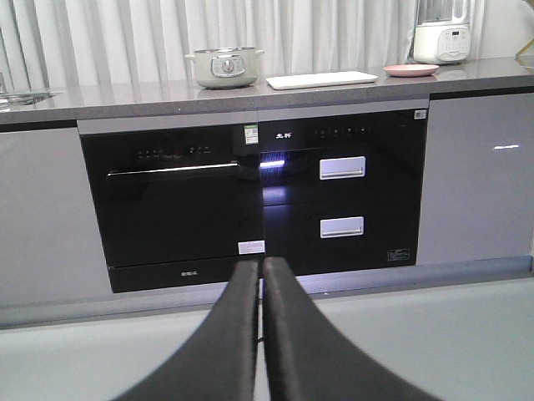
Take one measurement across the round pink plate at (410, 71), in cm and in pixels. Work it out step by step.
Actual span ≈ 18.1 cm
Opposite edges: (384, 71), (436, 71)
Apparent span = 436 - 384 = 52 px
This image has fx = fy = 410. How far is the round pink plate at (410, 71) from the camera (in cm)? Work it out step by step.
Distance = focal length · actual span / apparent span = 410 · 18.1 / 52 = 142.7 cm
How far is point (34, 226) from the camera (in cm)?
143.7
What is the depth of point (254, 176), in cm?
144.8
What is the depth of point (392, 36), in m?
1.914
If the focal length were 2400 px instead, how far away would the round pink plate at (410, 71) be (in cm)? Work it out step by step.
Distance = focal length · actual span / apparent span = 2400 · 18.1 / 52 = 835.4 cm
